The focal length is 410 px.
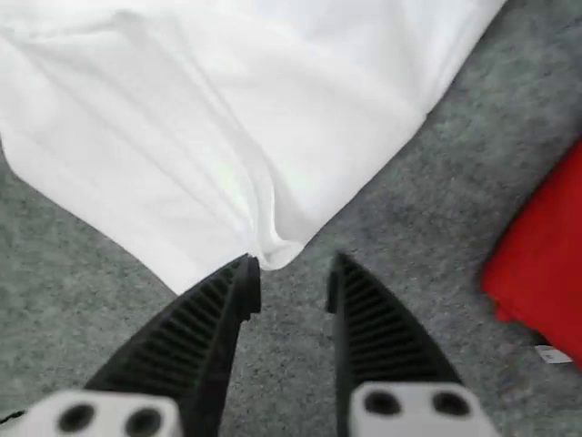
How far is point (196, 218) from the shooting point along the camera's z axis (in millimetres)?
169

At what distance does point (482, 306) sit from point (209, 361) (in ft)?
0.482

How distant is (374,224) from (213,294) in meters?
0.085

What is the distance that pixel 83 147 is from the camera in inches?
6.18

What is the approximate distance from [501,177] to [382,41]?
0.239 ft

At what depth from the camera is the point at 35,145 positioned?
0.513ft

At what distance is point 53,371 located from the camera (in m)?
0.197

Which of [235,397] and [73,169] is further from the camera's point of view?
[235,397]

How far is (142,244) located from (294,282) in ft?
0.219

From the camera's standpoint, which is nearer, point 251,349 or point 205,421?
point 205,421

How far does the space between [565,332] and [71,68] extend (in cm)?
21.1

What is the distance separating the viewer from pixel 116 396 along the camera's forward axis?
76 millimetres

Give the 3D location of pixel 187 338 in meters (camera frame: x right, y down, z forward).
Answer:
(-0.023, 0.029, 0.095)

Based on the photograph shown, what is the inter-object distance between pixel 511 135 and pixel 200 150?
120 mm

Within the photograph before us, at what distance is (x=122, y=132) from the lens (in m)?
0.155

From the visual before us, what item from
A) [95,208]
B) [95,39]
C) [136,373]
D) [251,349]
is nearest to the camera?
[136,373]

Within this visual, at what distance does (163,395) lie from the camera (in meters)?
0.080

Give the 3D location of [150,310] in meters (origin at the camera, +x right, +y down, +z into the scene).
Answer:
(-0.061, 0.044, 0.186)

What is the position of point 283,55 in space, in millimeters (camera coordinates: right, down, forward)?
(-1, -56, 146)

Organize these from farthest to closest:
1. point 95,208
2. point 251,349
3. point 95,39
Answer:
point 251,349, point 95,208, point 95,39

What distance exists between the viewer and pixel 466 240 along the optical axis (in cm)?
17.7

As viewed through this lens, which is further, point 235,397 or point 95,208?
point 235,397

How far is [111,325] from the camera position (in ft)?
0.619
